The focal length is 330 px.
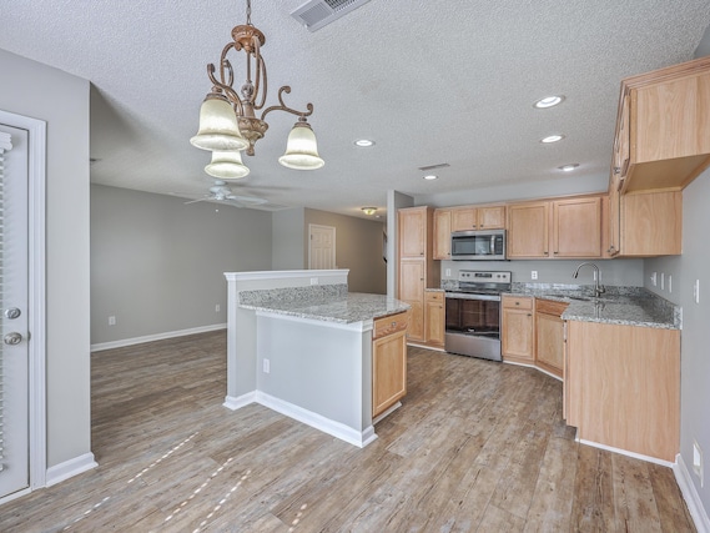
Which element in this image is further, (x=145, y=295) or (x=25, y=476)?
(x=145, y=295)

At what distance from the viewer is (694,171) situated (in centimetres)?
176

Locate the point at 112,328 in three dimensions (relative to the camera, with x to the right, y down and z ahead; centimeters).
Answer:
(-369, 95, 499)

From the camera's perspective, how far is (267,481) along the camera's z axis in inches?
77.6

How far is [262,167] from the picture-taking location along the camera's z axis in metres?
4.09

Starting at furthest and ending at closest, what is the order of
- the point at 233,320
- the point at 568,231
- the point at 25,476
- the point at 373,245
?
the point at 373,245
the point at 568,231
the point at 233,320
the point at 25,476

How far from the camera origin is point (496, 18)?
1.55 metres

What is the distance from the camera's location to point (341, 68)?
195cm

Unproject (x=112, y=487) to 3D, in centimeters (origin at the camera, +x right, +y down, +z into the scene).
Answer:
(-140, 128, 189)

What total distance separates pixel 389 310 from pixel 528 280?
9.91 feet

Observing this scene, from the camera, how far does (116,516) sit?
167cm

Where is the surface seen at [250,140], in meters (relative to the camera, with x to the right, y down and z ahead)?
(-0.50, -0.60, 1.57)

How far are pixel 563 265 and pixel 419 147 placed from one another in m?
2.72

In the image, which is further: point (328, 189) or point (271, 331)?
point (328, 189)

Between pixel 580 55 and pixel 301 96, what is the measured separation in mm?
1674

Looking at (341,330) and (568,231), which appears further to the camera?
(568,231)

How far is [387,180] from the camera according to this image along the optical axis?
4.62 metres

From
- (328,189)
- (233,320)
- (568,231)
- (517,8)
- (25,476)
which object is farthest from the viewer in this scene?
(328,189)

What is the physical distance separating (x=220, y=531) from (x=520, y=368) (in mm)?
3696

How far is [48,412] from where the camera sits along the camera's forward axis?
1896 millimetres

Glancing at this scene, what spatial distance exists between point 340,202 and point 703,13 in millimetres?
5300

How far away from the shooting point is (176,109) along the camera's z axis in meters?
2.49

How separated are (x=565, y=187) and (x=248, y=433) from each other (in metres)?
4.73
